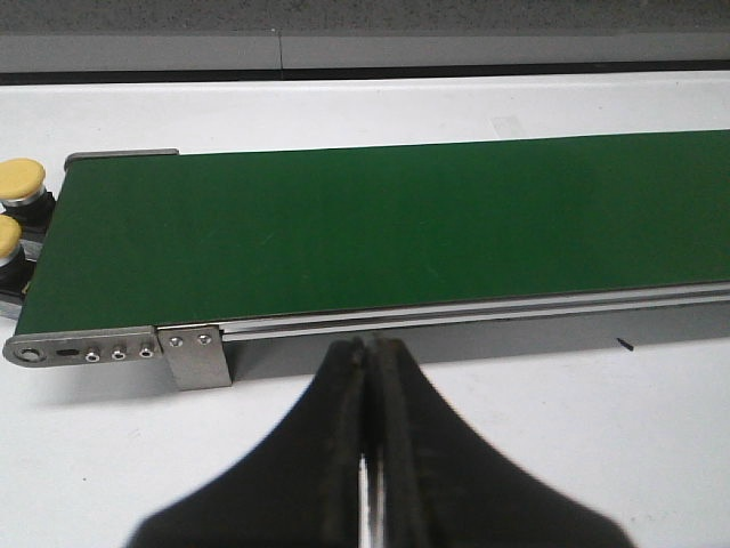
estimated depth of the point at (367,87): 0.61 m
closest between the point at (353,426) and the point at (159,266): the point at (353,426)
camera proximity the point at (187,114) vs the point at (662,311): the point at (662,311)
